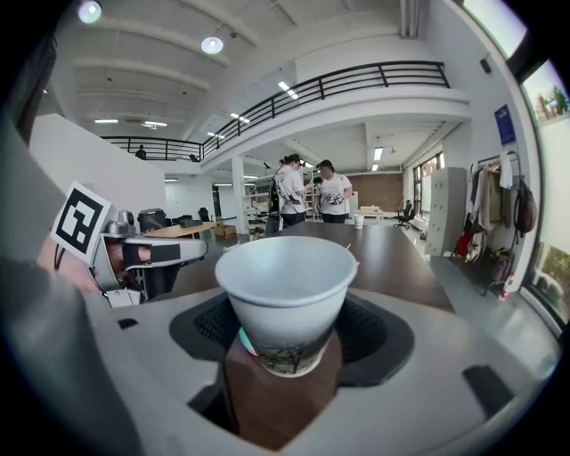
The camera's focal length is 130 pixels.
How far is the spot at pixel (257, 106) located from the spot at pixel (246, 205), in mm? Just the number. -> 2781
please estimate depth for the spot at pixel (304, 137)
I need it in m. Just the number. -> 3.148
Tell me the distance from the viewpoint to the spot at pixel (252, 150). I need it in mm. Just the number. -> 3202
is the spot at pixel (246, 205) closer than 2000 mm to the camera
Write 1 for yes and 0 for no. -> 0
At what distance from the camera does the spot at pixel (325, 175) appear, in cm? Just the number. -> 185.0
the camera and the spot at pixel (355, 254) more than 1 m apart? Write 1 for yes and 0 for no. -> 0
